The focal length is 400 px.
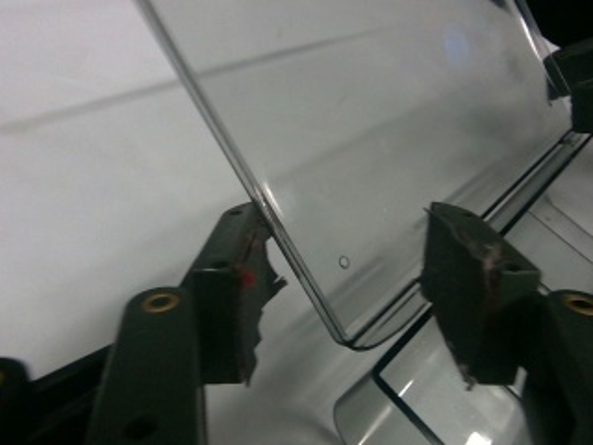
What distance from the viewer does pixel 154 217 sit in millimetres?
155

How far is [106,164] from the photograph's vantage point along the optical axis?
0.542 feet

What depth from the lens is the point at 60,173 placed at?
6.19 inches

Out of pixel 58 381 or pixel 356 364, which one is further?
pixel 356 364

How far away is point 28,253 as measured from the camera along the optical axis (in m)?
0.136

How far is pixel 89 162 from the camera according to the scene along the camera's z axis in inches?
6.46

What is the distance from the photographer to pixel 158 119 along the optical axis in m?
0.188

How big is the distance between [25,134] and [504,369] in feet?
0.608

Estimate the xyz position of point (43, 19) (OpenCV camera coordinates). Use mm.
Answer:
(-132, -106, 213)

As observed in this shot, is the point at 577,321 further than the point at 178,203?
No

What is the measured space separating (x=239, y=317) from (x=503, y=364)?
0.050 m

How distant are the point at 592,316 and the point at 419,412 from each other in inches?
3.30

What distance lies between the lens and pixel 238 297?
74 mm

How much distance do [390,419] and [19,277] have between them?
0.417 ft

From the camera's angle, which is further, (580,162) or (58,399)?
(580,162)

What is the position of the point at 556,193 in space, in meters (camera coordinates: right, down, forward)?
(0.151, -0.017, 0.227)

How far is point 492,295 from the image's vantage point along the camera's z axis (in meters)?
0.069
